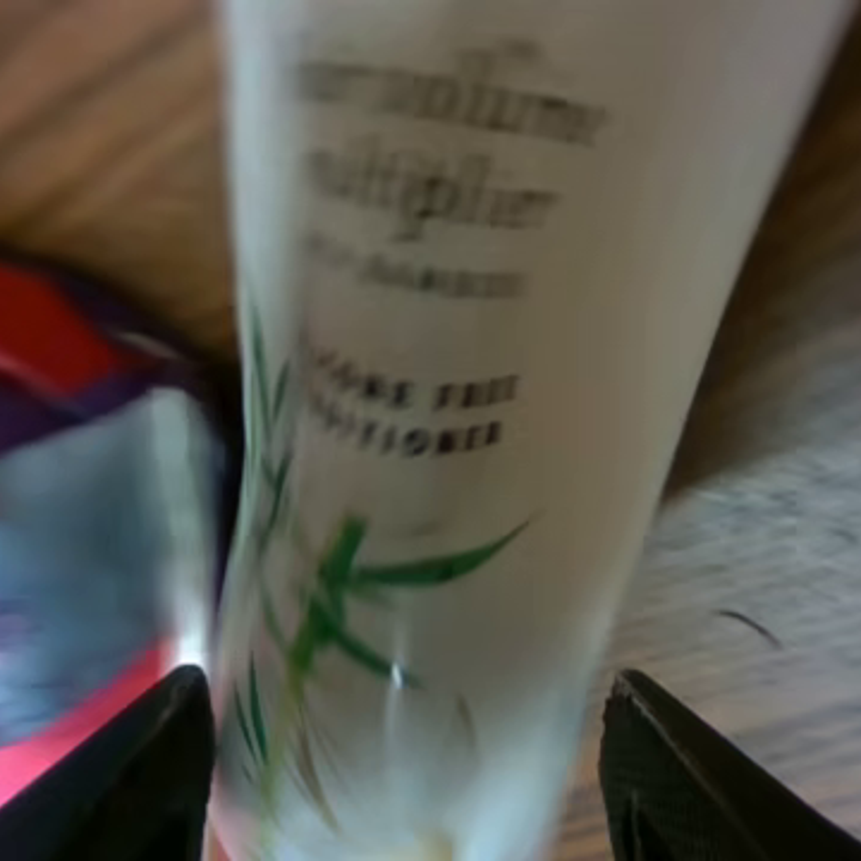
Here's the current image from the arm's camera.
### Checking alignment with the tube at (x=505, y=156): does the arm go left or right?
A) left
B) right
B) right

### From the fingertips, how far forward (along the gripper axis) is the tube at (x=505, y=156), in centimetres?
1.0 centimetres

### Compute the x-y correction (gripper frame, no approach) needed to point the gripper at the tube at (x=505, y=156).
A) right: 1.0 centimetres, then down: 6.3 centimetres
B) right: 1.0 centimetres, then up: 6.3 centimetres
B) right: 1.0 centimetres, then up: 6.3 centimetres

